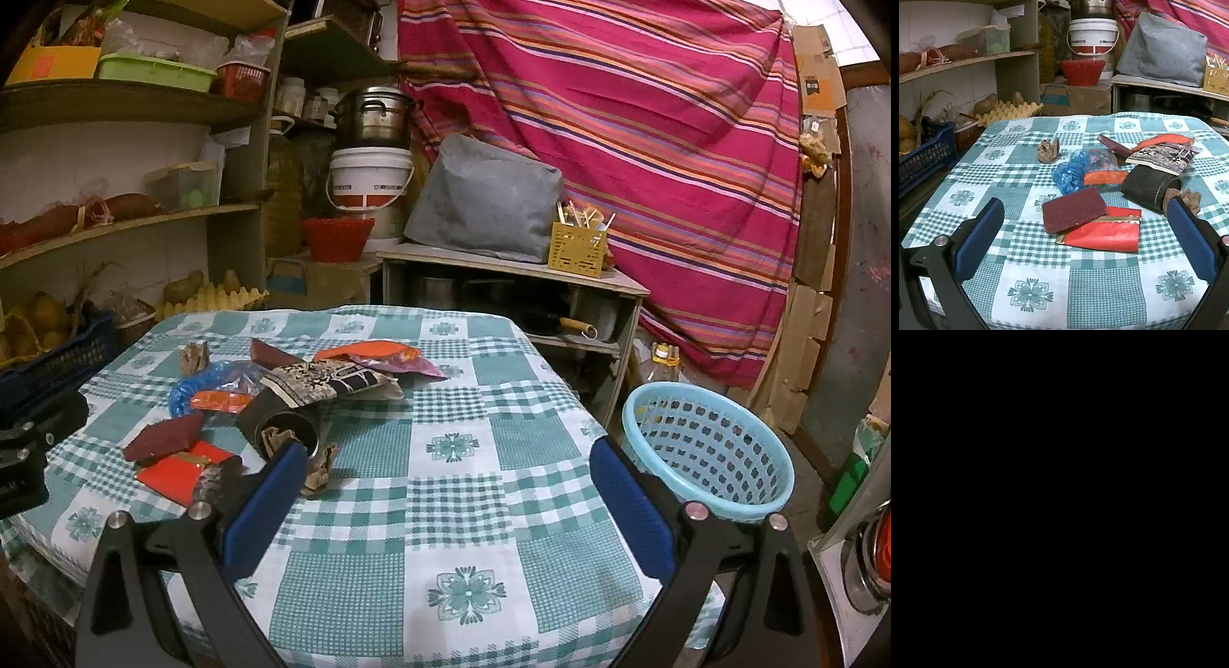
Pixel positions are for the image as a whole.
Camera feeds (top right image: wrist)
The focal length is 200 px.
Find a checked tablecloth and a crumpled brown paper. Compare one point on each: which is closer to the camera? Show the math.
Checked tablecloth: pixel (1101, 289), depth ≈ 16.7 cm
Crumpled brown paper: pixel (1049, 150), depth ≈ 38.7 cm
Depths: 16.7 < 38.7
Answer: checked tablecloth
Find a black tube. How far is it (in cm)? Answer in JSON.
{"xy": [1149, 192], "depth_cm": 26.3}
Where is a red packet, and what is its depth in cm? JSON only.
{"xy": [1110, 233], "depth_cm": 21.6}
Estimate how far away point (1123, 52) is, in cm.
105.6
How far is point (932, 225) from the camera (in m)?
0.22
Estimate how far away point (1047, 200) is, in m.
0.30
